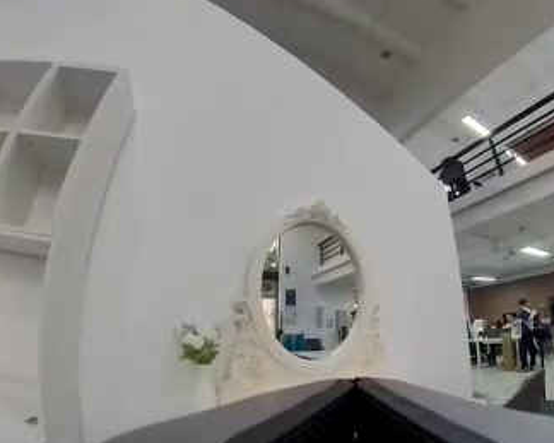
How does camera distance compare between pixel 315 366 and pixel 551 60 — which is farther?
pixel 551 60

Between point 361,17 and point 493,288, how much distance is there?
6.88m

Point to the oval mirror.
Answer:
(312, 293)

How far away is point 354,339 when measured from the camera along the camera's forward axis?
0.97 m

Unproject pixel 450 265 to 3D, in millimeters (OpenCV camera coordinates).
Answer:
(1068, 270, 1337)

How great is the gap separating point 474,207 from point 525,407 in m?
3.43

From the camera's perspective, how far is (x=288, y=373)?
2.833 ft

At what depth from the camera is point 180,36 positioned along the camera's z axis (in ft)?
4.30

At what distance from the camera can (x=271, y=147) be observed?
1.22 metres

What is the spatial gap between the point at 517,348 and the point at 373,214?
5188 millimetres

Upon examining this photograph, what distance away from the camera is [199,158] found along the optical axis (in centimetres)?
110.0

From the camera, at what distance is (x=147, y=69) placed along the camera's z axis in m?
1.18

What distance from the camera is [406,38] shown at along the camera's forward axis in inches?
145.63

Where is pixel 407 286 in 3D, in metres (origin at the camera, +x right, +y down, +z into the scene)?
(0.656, 0.333, 1.163)

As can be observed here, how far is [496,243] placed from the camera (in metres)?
3.74

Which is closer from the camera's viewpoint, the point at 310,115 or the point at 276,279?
the point at 276,279

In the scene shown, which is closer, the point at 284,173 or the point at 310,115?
the point at 284,173

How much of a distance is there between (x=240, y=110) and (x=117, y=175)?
24.35 inches
